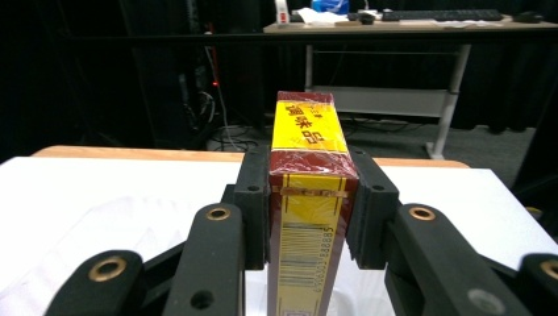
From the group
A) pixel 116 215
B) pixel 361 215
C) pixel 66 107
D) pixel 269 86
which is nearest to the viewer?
pixel 361 215

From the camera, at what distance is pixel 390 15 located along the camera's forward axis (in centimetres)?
117.5

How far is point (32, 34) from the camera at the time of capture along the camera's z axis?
114.7 cm

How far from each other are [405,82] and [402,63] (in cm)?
11.0

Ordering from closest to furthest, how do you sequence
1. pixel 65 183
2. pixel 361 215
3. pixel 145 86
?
pixel 361 215 → pixel 65 183 → pixel 145 86

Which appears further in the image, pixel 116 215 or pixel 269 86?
pixel 269 86

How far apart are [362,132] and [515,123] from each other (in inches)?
37.74

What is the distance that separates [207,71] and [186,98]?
0.367 m

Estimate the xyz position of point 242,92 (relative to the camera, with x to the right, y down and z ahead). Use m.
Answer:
(-0.219, -0.400, 1.765)

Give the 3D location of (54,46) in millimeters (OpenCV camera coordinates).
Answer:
(-947, -470, 1201)

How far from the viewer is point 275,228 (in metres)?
0.088

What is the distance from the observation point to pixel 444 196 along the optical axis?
36.2 cm

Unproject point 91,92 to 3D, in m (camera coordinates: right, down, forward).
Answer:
(-0.887, -0.308, 1.348)

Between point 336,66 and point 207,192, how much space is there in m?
1.464

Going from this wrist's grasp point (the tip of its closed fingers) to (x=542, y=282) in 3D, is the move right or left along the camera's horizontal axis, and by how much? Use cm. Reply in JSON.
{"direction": "right", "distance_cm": 4.1}

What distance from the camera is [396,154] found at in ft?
5.462

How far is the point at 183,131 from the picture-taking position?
1675 mm

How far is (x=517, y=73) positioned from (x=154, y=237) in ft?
7.032

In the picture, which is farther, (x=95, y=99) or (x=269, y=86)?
(x=269, y=86)

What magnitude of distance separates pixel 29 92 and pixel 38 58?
148 mm

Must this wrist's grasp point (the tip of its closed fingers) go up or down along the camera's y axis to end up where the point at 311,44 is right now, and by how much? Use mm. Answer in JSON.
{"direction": "up", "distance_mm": 415}

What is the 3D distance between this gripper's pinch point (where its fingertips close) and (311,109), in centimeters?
3.0

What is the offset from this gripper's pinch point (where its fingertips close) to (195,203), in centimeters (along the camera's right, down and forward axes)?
(-7.9, 3.2, 12.9)

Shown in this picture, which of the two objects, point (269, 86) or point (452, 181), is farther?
point (269, 86)

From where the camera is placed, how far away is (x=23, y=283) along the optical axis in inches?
7.24

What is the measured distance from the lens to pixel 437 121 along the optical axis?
1.705 m

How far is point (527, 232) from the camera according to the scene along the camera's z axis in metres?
0.306
